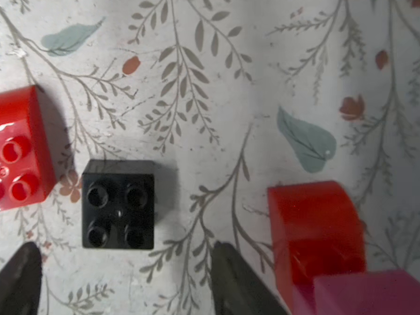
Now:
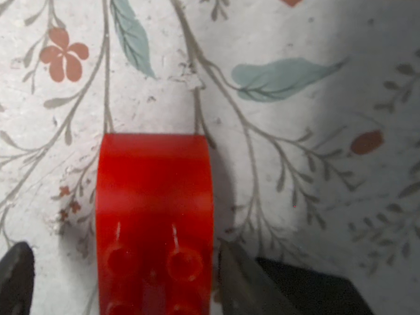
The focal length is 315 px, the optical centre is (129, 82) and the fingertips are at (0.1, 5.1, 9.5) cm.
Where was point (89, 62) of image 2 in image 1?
out of view
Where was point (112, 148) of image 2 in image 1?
out of view
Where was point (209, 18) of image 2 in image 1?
[20, 13]
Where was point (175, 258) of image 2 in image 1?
[5, 148]
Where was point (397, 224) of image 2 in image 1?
[166, 113]
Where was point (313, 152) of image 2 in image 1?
[102, 79]
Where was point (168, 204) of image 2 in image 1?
[1, 121]
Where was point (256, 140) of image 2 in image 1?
[67, 80]
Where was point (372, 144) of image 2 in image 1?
[134, 66]
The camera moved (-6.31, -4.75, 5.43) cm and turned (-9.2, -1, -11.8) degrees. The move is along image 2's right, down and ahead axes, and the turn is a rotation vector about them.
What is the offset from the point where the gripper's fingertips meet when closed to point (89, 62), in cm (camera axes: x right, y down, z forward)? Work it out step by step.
Same point in image 1: out of view, so can't triangulate
Depth ≈ 9.6 cm
Right of the camera = (x − centre x) × depth / focal length = (89 − 129) × 9.6 / 315 = -1.2 cm
Down from the camera = (y − centre y) × depth / focal length = (62 − 82) × 9.6 / 315 = -0.6 cm
From the fingertips = (right, down, depth) − fingertips = (-1.2, -0.6, 9.6) − (0.1, 5.1, 9.5) = (-1.3, -5.7, 0.1) cm
Is that point where the fingertips would close? no
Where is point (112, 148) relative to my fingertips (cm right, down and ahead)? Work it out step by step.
Same point in image 1: out of view, so can't triangulate
Depth ≈ 9.2 cm
Right of the camera = (x − centre x) × depth / focal length = (112 − 129) × 9.2 / 315 = -0.5 cm
Down from the camera = (y − centre y) × depth / focal length = (148 − 82) × 9.2 / 315 = 1.9 cm
From the fingertips = (right, down, depth) − fingertips = (-0.5, 1.9, 9.2) − (0.1, 5.1, 9.5) = (-0.6, -3.2, -0.3) cm
Is that point where the fingertips would close? no
